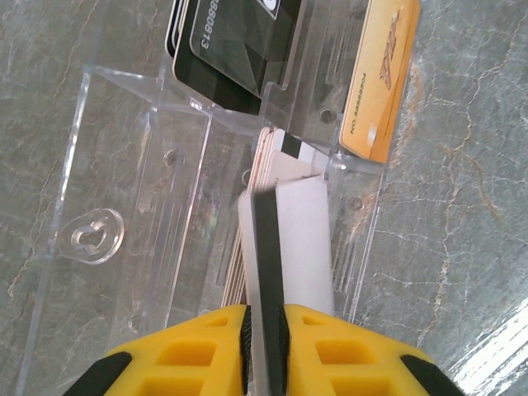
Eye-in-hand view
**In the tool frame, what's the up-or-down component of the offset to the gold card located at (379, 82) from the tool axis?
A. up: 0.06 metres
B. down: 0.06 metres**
A.

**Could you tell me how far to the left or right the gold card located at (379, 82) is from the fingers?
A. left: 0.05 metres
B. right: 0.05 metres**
B.

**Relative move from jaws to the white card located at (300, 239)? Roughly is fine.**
Right: 0.01 metres, up: 0.01 metres, forward: 0.03 metres.

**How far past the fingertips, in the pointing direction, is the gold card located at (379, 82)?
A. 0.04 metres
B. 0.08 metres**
B.

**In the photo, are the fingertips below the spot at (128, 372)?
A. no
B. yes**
A.

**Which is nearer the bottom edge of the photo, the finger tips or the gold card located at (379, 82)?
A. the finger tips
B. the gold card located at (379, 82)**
A.

